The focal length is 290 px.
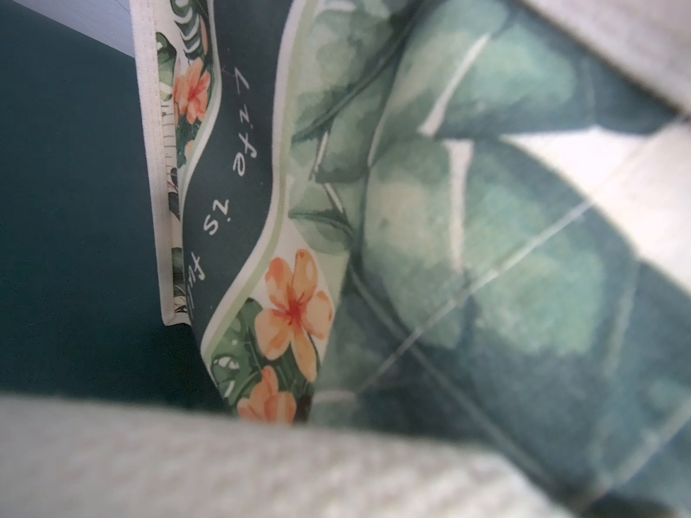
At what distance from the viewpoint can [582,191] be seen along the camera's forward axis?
2.22 inches

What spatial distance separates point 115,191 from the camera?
29.9cm

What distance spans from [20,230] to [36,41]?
0.28 meters

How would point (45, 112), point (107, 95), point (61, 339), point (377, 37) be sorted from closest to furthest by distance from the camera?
point (377, 37) → point (61, 339) → point (45, 112) → point (107, 95)

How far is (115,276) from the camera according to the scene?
26.1 cm

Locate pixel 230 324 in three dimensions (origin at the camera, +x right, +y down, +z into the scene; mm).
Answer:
(-61, 32, 147)

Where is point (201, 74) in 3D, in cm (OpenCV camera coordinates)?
(-7.5, -9.0, 14.0)

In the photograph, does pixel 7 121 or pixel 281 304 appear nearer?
pixel 281 304

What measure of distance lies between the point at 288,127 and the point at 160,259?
195 mm

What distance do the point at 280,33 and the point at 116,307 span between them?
27.7 cm

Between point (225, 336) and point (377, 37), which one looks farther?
point (225, 336)

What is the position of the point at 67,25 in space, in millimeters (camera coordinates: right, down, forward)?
(-413, -325, 377)

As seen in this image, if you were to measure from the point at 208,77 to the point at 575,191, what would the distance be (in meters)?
0.15

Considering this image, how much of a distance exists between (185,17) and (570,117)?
0.577ft

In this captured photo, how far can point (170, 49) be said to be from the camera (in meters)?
0.16

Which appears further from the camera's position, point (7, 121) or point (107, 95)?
point (107, 95)

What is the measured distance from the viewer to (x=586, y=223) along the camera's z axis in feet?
0.18

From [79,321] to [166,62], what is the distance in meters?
0.21

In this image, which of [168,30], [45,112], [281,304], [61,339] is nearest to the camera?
[281,304]

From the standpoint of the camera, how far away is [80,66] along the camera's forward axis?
34.6cm

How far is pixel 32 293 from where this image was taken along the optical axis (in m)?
0.21

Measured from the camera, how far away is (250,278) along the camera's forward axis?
0.13 meters

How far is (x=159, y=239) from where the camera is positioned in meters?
0.22
